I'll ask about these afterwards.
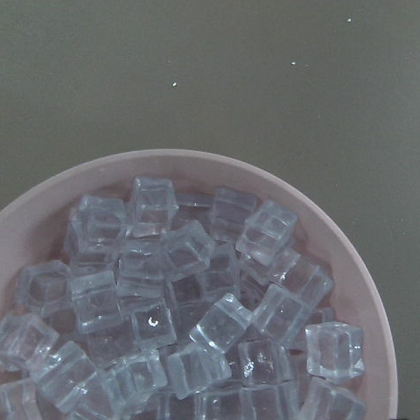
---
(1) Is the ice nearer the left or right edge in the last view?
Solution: right
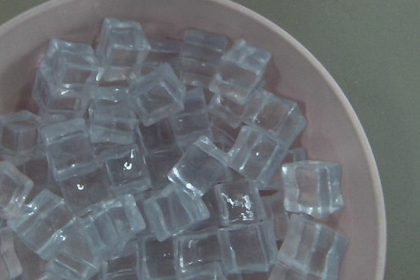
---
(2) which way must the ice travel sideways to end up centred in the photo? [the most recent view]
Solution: left
